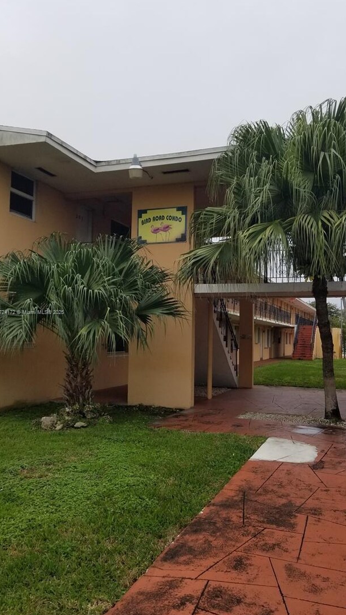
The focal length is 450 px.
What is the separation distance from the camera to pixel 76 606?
2.65 m

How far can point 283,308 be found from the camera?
3140cm

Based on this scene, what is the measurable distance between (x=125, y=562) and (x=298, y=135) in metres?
6.32

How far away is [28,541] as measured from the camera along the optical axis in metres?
3.45

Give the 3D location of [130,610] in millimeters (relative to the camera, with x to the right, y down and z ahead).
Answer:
(-251, 1778, 2622)

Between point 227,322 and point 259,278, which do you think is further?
point 227,322

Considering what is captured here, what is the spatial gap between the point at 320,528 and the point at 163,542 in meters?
1.34

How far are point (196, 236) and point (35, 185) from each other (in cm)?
435

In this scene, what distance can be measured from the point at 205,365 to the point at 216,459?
27.2ft

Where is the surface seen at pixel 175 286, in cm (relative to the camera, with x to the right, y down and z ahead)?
(6, -47, 987)

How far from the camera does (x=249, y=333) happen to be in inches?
559

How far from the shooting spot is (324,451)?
20.4 feet

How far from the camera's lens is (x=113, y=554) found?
3.28 metres

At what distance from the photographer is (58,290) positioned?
7.47 meters

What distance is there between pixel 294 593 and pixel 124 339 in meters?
5.10

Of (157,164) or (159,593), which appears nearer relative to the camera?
(159,593)

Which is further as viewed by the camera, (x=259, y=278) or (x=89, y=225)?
(x=89, y=225)

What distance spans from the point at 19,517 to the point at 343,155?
662 cm

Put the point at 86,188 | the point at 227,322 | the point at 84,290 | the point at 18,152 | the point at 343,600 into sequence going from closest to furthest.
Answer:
the point at 343,600
the point at 84,290
the point at 18,152
the point at 86,188
the point at 227,322

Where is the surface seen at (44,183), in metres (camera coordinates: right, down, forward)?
(-3.02, -2.92, 10.65)

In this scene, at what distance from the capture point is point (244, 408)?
1015cm

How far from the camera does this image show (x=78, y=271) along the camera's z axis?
7.90m

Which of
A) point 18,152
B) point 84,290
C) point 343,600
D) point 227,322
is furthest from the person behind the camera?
point 227,322
